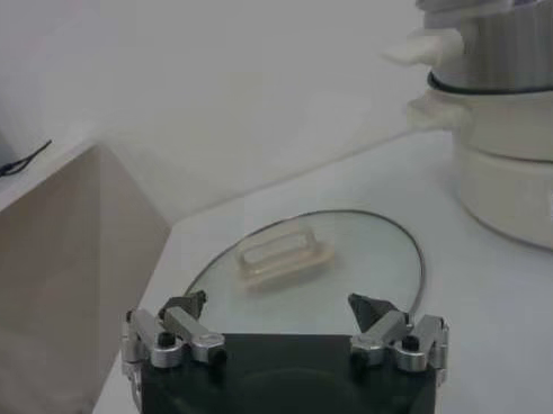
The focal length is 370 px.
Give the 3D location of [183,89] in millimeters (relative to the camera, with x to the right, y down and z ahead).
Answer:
(-156, -195, 611)

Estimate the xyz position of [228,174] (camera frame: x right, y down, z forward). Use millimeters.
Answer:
(-89, -58, 677)

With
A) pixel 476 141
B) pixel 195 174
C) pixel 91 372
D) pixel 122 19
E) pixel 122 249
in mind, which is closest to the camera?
pixel 476 141

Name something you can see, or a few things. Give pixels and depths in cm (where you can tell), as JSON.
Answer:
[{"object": "glass lid", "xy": [304, 268]}, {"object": "steamer", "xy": [538, 125], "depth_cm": 26.6}]

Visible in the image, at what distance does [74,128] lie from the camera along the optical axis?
63.3 centimetres

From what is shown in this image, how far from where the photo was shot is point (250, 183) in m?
0.683

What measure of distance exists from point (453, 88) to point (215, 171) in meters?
0.443

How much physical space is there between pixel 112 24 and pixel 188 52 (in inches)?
4.88

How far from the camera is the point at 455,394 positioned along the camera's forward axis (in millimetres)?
259

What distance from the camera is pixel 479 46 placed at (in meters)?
0.272

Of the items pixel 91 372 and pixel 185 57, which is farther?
pixel 91 372

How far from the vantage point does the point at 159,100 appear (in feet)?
2.025

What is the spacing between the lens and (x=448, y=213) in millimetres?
422

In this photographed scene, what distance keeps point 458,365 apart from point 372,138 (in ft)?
1.467

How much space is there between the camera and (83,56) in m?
0.585

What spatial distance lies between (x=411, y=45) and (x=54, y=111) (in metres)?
0.583

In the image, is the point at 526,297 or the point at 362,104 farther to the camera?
the point at 362,104

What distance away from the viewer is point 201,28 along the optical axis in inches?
22.54
